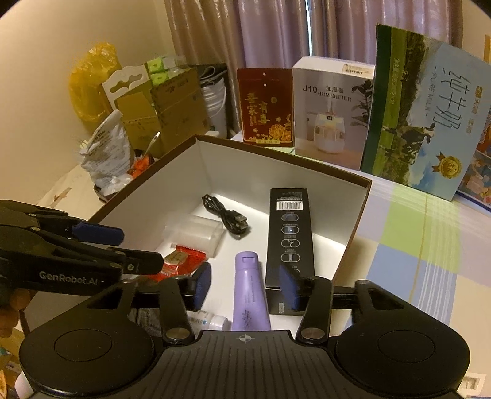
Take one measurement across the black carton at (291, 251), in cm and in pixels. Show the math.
Physical size ≈ 4.3 cm
Edges: (267, 250), (313, 252)
Apparent size = √((313 - 267)² + (252 - 250)²) = 46 px
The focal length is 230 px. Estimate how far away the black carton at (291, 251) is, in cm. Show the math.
Distance = focal length × physical size / apparent size = 230 × 4.3 / 46 = 21.5 cm
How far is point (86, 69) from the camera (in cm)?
86.4
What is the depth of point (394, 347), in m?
0.044
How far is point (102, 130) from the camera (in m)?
0.798
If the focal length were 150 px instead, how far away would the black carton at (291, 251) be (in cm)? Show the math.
Distance = focal length × physical size / apparent size = 150 × 4.3 / 46 = 14.0 cm
